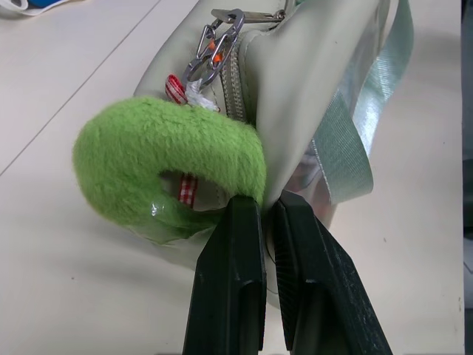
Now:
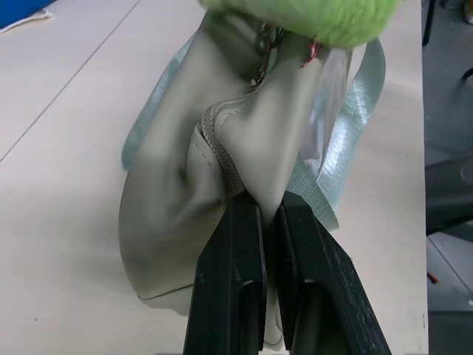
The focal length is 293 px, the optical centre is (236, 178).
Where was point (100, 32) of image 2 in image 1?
[134, 13]
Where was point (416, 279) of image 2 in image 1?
[452, 262]
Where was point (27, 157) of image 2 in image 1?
[63, 128]
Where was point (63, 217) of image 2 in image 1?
hidden
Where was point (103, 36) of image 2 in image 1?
[137, 17]
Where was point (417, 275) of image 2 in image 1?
[453, 258]
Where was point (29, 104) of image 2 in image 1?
[65, 79]
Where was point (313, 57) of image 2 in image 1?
moved
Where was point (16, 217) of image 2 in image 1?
[52, 182]
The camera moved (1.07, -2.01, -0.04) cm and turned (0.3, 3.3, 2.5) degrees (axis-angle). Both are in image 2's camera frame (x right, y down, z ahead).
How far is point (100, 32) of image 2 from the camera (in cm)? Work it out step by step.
In image 1: (134, 13)
Lens distortion: small
Corrected for the turn = (134, 13) rotated by (-0.3, -3.3, -2.5) degrees = (108, 16)
Disparity in y = 16 - 32 = -16 px
Pixels from centre = 16 - 178 = -162 px
Depth = (focal length * move down - pixels from centre * move ahead) / disparity = (293 * (-2.01) - (-162) * (-0.04)) / (-16) = (-588.93 - 6.48) / (-16) = -595.41 / (-16) = 37.2 cm
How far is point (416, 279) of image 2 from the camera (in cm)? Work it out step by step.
In image 1: (452, 262)
Lens distortion: small
Corrected for the turn = (452, 262) rotated by (-0.3, -3.3, -2.5) degrees = (431, 252)
Disparity in y = 252 - 279 = -27 px
Pixels from centre = 252 - 178 = 74 px
Depth = (focal length * move down - pixels from centre * move ahead) / disparity = (293 * (-2.01) - 74 * (-0.04)) / (-27) = (-588.93 - (-2.96)) / (-27) = -585.97 / (-27) = 21.7 cm
